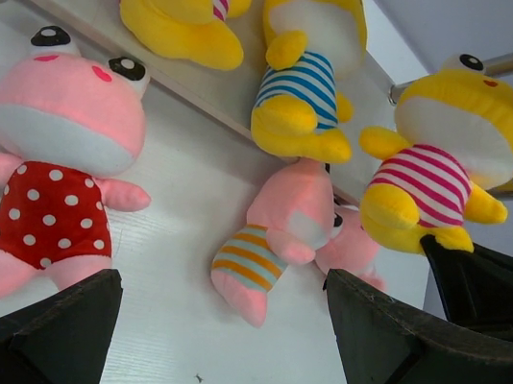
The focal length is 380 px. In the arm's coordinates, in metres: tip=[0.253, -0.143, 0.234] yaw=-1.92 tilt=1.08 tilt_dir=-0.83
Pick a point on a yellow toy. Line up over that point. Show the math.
Yellow toy: pixel (460, 141)
Going straight down, the gripper lands at: (91, 261)
Offset right in the picture ≈ 0.254 m
Offset up in the picture ≈ 0.095 m
Picture right, in the arm's axes = (cos(yaw), sin(yaw)) = (cos(-1.92), sin(-1.92)) = (-0.342, -0.940)
Picture up, in the arm's axes = (-sin(yaw), cos(yaw)) = (0.940, -0.342)
Move = offset right × picture right + offset up × picture up = 0.254 × (-0.342, -0.940) + 0.095 × (0.940, -0.342) = (0.002, -0.271) m
Target = tip + move = (0.253, -0.143) + (0.002, -0.271) = (0.255, -0.414) m
Distance to move = √(0.002² + (-0.271)²) = 0.271 m
Already lined up (within 0.02 m)? 0.271 ≥ 0.02, so no
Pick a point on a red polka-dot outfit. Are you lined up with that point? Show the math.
Red polka-dot outfit: pixel (50, 220)
Going straight down, the gripper lands at: (91, 261)
Offset right in the picture ≈ -0.025 m
Offset up in the picture ≈ 0.029 m
Picture right, in the arm's axes = (cos(yaw), sin(yaw)) = (cos(-1.92), sin(-1.92)) = (-0.342, -0.940)
Picture up, in the arm's axes = (-sin(yaw), cos(yaw)) = (0.940, -0.342)
Move = offset right × picture right + offset up × picture up = -0.025 × (-0.342, -0.940) + 0.029 × (0.940, -0.342) = (0.036, 0.014) m
Target = tip + move = (0.253, -0.143) + (0.036, 0.014) = (0.289, -0.129) m
Distance to move = √(0.036² + 0.014²) = 0.039 m
Lined up (within 0.02 m)? 0.039 ≥ 0.02, so no
